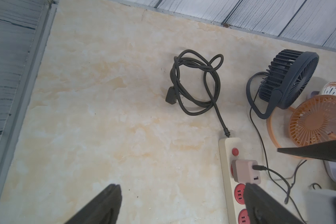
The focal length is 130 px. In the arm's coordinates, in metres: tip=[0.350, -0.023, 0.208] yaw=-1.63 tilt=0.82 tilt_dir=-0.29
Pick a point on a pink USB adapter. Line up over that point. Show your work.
Pink USB adapter: pixel (245, 170)
Where the gripper would land: (155, 168)
Offset right in the picture ≈ 0.162 m
Offset up in the picture ≈ -0.002 m
Picture right, in the arm's axes = (cos(yaw), sin(yaw)) = (cos(-1.63), sin(-1.63)) = (-0.059, -0.998)
Picture up, in the arm's axes = (-sin(yaw), cos(yaw)) = (0.998, -0.059)
Move = offset right × picture right + offset up × picture up = 0.162 × (-0.059, -0.998) + (-0.002) × (0.998, -0.059) = (-0.012, -0.162) m
New position = tip + move = (0.350, -0.023) + (-0.012, -0.162) = (0.338, -0.185) m
Distance to move = √((-0.012)² + (-0.162)²) = 0.162 m
Lined up to begin with (within 0.02 m)? 0.162 ≥ 0.02, so no
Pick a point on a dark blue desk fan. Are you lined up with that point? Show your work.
Dark blue desk fan: pixel (290, 79)
Where the gripper would land: (155, 168)
Offset right in the picture ≈ 0.253 m
Offset up in the picture ≈ 0.161 m
Picture right, in the arm's axes = (cos(yaw), sin(yaw)) = (cos(-1.63), sin(-1.63)) = (-0.059, -0.998)
Picture up, in the arm's axes = (-sin(yaw), cos(yaw)) = (0.998, -0.059)
Move = offset right × picture right + offset up × picture up = 0.253 × (-0.059, -0.998) + 0.161 × (0.998, -0.059) = (0.146, -0.262) m
New position = tip + move = (0.350, -0.023) + (0.146, -0.262) = (0.496, -0.285) m
Distance to move = √(0.146² + (-0.262)²) = 0.300 m
Lined up (within 0.02 m)? 0.300 ≥ 0.02, so no
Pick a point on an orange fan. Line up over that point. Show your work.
Orange fan: pixel (323, 122)
Where the gripper would land: (155, 168)
Offset right in the picture ≈ 0.343 m
Offset up in the picture ≈ 0.087 m
Picture right, in the arm's axes = (cos(yaw), sin(yaw)) = (cos(-1.63), sin(-1.63)) = (-0.059, -0.998)
Picture up, in the arm's axes = (-sin(yaw), cos(yaw)) = (0.998, -0.059)
Move = offset right × picture right + offset up × picture up = 0.343 × (-0.059, -0.998) + 0.087 × (0.998, -0.059) = (0.067, -0.347) m
New position = tip + move = (0.350, -0.023) + (0.067, -0.347) = (0.417, -0.370) m
Distance to move = √(0.067² + (-0.347)²) = 0.353 m
Lined up to begin with (within 0.02 m)? 0.353 ≥ 0.02, so no
